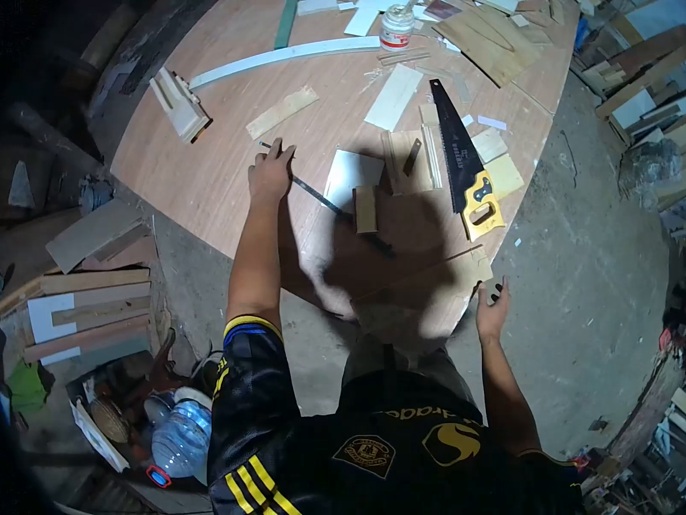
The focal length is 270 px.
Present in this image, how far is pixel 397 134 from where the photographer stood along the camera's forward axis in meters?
0.551

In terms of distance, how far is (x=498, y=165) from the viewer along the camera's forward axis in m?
0.523

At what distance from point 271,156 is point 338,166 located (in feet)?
0.504

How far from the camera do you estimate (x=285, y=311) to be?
1.410 meters

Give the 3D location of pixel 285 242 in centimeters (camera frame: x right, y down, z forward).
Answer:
(-13.5, -3.5, 60.8)

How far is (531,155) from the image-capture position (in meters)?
0.531

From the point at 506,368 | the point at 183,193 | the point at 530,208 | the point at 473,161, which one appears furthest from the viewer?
the point at 530,208

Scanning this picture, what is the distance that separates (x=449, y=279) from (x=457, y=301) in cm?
6.1

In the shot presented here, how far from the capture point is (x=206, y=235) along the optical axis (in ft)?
2.036

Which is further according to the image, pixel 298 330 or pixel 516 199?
pixel 298 330

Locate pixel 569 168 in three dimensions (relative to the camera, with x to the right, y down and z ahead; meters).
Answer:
(1.492, -0.640, 1.216)

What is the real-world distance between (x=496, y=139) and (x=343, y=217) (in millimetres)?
432

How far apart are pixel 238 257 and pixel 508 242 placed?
4.848 feet

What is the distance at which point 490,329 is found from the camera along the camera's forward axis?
1.570 ft

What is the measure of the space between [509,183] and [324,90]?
1.667 feet

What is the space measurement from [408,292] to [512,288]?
1190mm

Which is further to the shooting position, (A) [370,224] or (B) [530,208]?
(B) [530,208]

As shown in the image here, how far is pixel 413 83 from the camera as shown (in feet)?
1.745

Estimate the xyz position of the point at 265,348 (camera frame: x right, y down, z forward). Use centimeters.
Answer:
(-9.1, 10.2, 28.0)

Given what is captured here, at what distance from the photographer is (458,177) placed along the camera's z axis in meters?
0.543

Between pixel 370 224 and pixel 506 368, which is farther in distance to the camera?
pixel 370 224

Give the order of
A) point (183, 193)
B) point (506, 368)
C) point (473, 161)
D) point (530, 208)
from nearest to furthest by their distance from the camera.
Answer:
1. point (506, 368)
2. point (473, 161)
3. point (183, 193)
4. point (530, 208)

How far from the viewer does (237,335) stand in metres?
0.283
